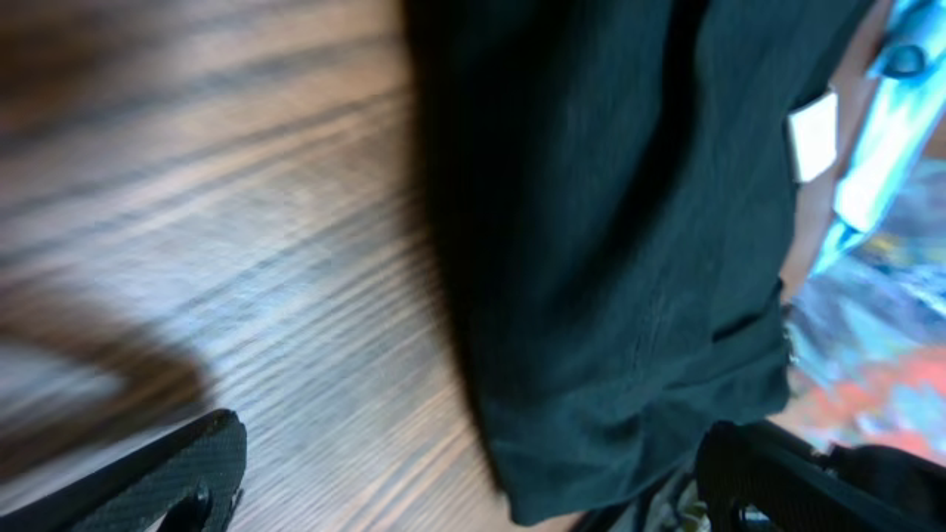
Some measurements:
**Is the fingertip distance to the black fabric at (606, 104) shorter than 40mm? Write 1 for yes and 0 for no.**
0

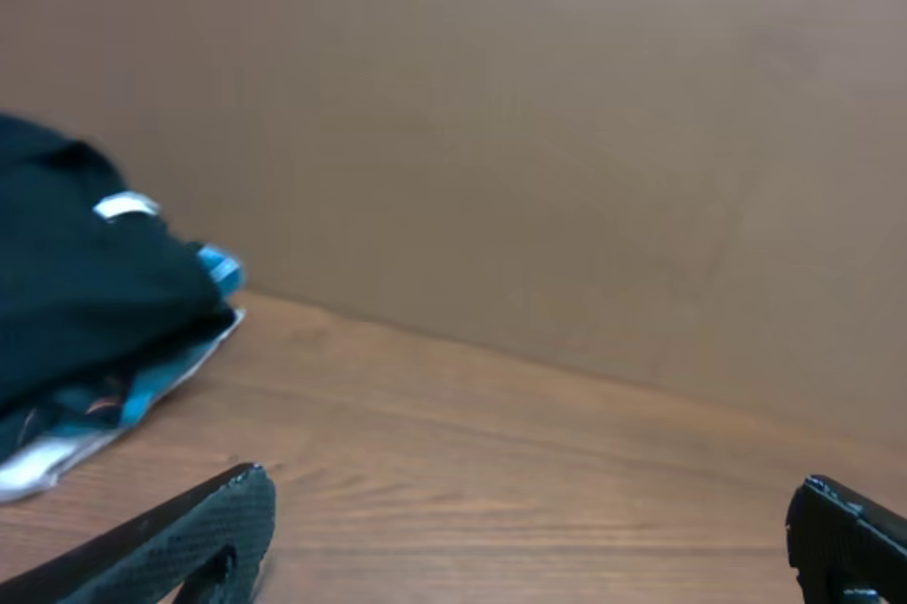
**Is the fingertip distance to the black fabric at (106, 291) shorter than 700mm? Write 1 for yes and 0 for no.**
1

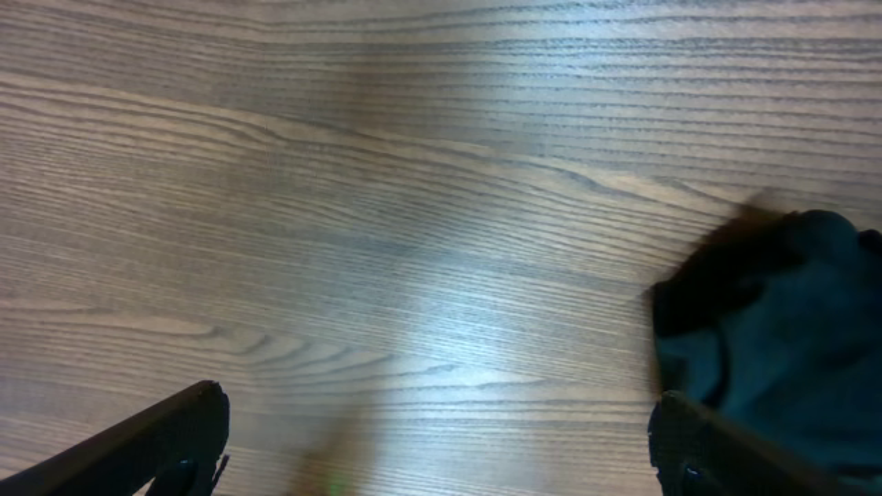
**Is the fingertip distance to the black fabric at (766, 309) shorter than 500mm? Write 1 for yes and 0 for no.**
1

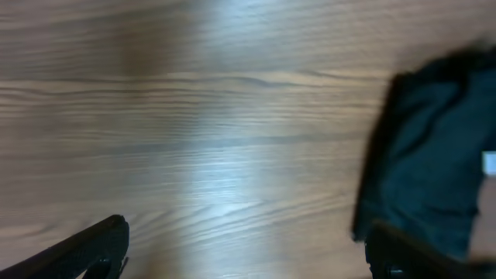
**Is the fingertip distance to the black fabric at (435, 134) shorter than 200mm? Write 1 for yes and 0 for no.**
0

